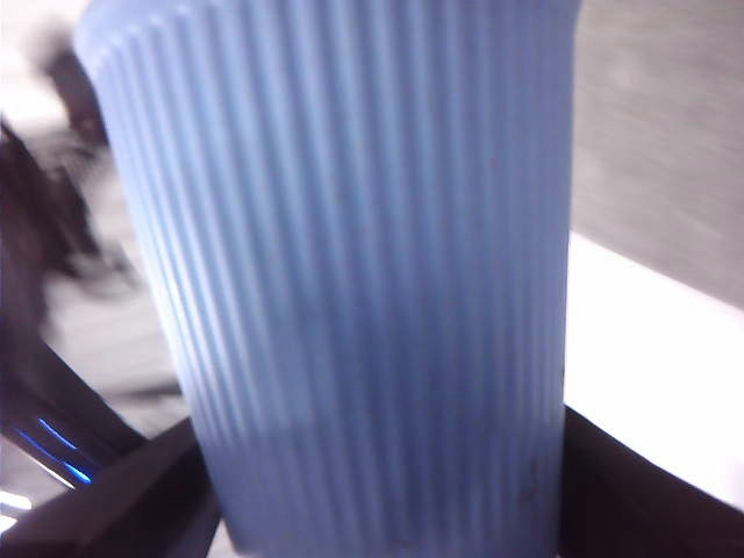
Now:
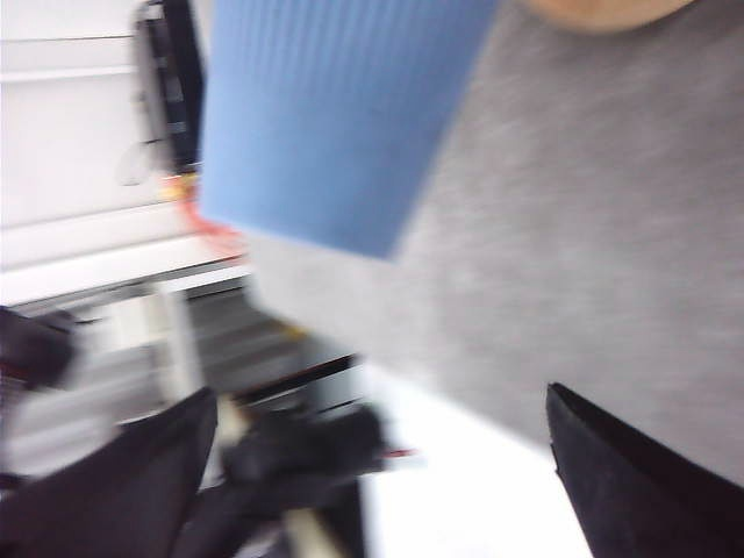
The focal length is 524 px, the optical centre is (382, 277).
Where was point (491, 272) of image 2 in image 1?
[709, 65]
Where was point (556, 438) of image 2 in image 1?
on the gripper
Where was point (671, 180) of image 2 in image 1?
out of view
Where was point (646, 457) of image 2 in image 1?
on the gripper
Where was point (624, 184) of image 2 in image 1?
out of view
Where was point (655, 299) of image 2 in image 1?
out of view
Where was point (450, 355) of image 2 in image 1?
[613, 182]
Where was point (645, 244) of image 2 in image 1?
out of view
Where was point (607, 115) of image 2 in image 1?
out of view
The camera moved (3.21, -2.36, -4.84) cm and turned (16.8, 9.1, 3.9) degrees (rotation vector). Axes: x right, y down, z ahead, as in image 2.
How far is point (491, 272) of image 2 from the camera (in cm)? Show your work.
Match in image 1: (709, 65)
Lens distortion: small
With the camera's turn undone = (709, 65) rotated by (-16.8, -9.1, -3.9) degrees = (577, 223)
Parallax in x = 577 - 491 = 86 px
Pixels from centre = 577 - 382 = 195 px
Depth = (focal length × move right - pixels from centre × move ahead) / parallax = (524 × 3.21 - 195 × (-4.84)) / 86 = (1682.04 - (-943.8)) / 86 = 2625.84 / 86 = 30.5 cm
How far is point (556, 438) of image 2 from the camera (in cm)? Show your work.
Match in image 1: it moves with the camera, so can't triangulate
Depth ≈ 12.0 cm
